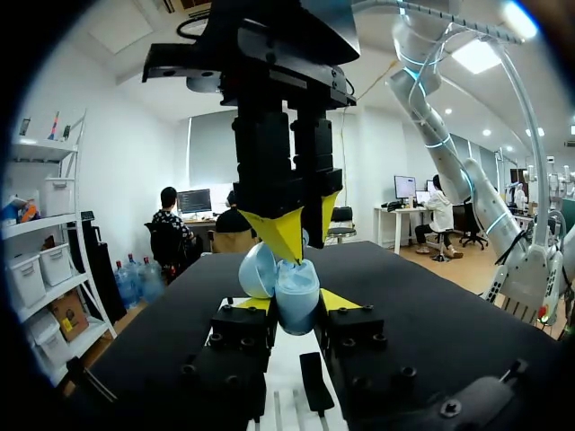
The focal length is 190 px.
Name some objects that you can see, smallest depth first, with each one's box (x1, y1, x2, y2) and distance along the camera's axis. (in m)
large water bottle: [138, 257, 164, 303]; 1.353 m
black office chair: [145, 223, 190, 284]; 1.623 m
black office chair: [327, 207, 357, 244]; 2.114 m
white desk: [375, 207, 429, 255]; 2.264 m
computer monitor: [177, 189, 212, 214]; 2.506 m
computer monitor: [416, 191, 430, 204]; 2.563 m
computer monitor: [394, 176, 416, 198]; 2.572 m

